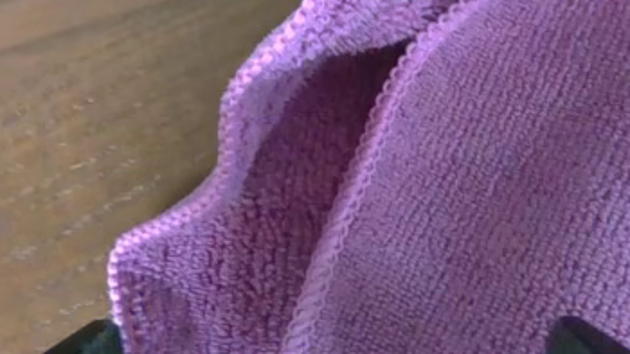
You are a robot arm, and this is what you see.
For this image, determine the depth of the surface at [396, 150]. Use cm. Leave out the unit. 11.6
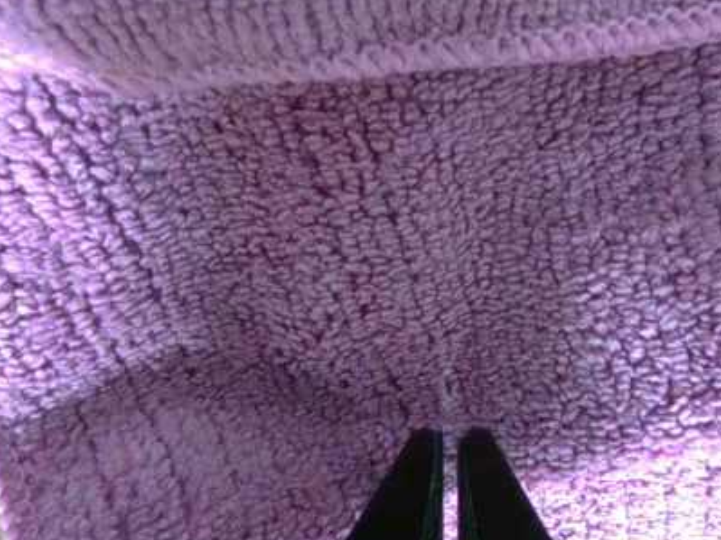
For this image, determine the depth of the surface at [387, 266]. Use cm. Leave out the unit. 8.6
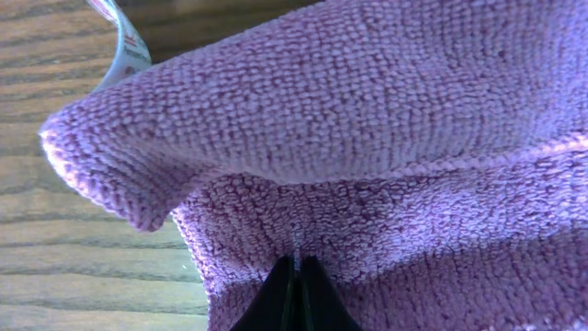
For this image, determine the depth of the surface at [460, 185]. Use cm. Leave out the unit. 8.2
